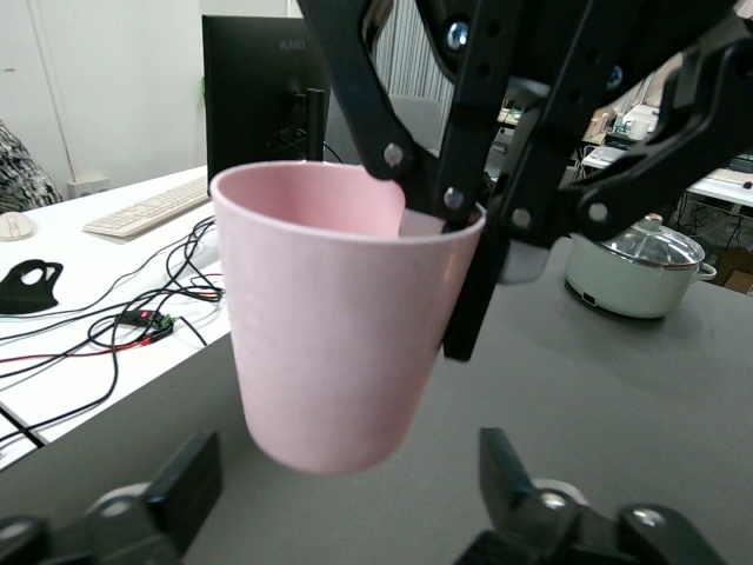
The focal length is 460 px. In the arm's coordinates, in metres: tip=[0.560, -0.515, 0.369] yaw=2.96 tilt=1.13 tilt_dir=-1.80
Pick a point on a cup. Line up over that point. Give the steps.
Cup: pixel (335, 317)
Where the gripper would land: (351, 460)
Gap right in the image ≈ -0.008 m
Gap up in the image ≈ -0.007 m, ignoring height (the point only appears above the landing spot because of the viewpoint)
Image right, in the arm's axes = (cos(yaw), sin(yaw)) = (cos(2.96), sin(2.96)) = (-0.984, 0.181)
Image up, in the arm's axes = (-sin(yaw), cos(yaw)) = (-0.181, -0.984)
Move = gap right × image right + gap up × image up = -0.008 × (-0.984, 0.181) + (-0.007) × (-0.181, -0.984) = (0.009, 0.005) m
Target = tip + move = (0.560, -0.515) + (0.009, 0.005) = (0.569, -0.510) m
Distance to move = √(0.009² + 0.005²) = 0.010 m
Already lined up (within 0.02 m)? 0.010 < 0.02, so yes
